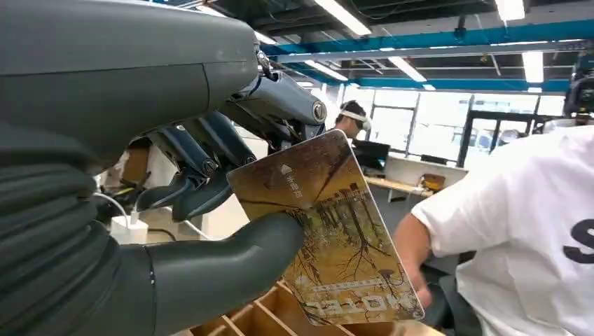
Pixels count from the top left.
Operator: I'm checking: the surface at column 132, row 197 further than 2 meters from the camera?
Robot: no
